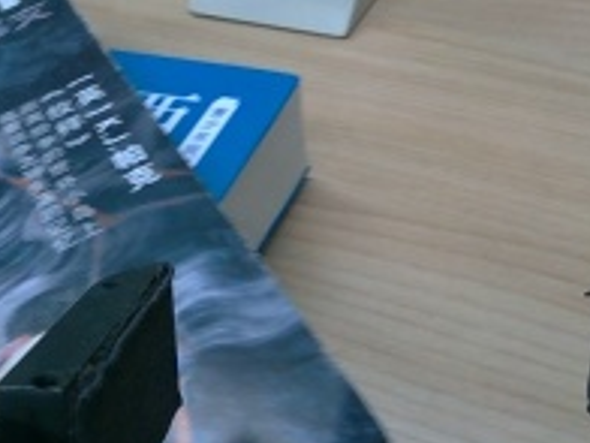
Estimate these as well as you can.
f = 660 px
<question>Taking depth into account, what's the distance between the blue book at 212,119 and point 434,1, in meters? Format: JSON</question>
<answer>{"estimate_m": 0.145}</answer>
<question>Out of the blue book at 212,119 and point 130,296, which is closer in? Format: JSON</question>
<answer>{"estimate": "point 130,296"}</answer>
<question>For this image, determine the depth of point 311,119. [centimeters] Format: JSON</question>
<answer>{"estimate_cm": 24.8}</answer>
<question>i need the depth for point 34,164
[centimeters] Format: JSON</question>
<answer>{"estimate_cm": 17.0}</answer>
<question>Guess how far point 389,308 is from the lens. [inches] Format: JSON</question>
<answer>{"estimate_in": 7.3}</answer>
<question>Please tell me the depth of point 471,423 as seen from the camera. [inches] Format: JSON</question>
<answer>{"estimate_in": 6.3}</answer>
